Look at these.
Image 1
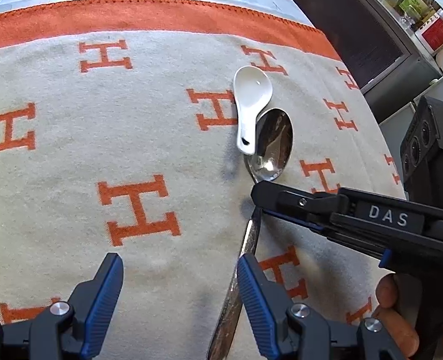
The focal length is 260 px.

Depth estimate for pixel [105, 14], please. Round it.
approx. 0.23 m
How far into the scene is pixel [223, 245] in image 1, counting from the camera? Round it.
approx. 0.18 m
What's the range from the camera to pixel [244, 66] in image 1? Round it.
approx. 0.24 m
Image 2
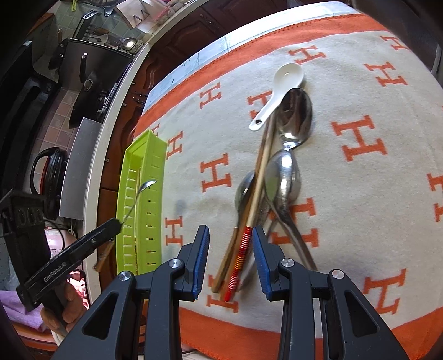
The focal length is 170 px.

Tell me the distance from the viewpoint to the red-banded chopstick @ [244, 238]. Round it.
approx. 0.17 m
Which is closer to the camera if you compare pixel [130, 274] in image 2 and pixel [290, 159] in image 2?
pixel [130, 274] in image 2
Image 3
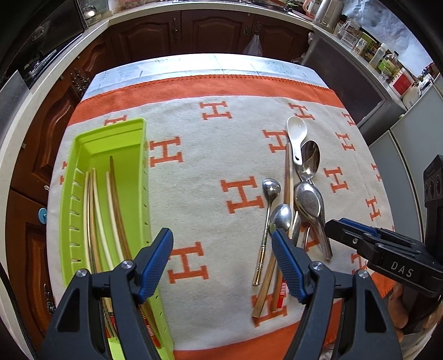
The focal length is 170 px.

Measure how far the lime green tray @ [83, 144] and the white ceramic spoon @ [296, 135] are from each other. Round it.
approx. 0.34 m
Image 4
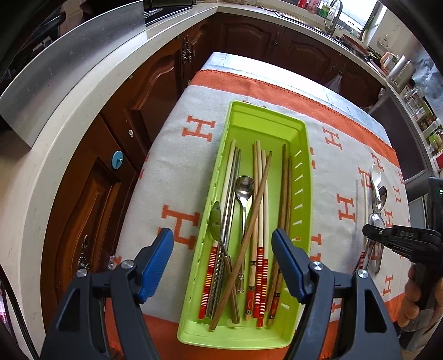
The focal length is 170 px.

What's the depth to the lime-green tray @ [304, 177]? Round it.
approx. 0.20 m
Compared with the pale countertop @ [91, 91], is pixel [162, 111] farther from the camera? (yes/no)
yes
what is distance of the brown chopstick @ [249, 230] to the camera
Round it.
approx. 0.19 m
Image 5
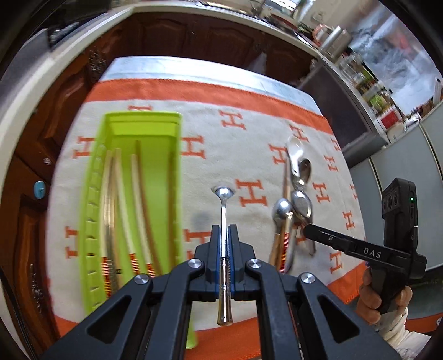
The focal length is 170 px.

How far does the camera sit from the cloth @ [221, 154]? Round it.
approx. 0.28 m
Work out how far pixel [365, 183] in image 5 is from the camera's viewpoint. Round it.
approx. 0.58 m
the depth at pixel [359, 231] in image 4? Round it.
approx. 0.22 m
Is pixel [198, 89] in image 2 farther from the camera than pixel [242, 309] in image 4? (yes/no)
yes
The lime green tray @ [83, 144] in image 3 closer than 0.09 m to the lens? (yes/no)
no
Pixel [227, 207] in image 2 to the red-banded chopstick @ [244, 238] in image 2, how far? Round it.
approx. 0.04 m
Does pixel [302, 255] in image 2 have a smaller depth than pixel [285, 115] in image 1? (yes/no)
yes
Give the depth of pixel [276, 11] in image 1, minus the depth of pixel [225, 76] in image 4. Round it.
0.06 m
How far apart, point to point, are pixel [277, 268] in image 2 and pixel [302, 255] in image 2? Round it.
approx. 0.07 m
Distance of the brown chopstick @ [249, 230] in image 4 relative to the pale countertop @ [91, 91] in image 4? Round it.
approx. 0.26 m
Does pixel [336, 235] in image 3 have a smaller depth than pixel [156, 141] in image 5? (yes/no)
yes
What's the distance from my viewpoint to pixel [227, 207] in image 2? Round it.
approx. 0.20 m
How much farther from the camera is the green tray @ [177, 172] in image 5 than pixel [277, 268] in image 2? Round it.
0.12 m
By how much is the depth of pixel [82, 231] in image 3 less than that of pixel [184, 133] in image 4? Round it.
0.08 m
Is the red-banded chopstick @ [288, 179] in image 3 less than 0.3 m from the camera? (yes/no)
yes
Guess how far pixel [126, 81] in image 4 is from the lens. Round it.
approx. 0.23 m
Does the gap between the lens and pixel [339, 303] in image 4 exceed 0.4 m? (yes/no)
no
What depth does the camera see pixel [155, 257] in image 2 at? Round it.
approx. 0.24 m
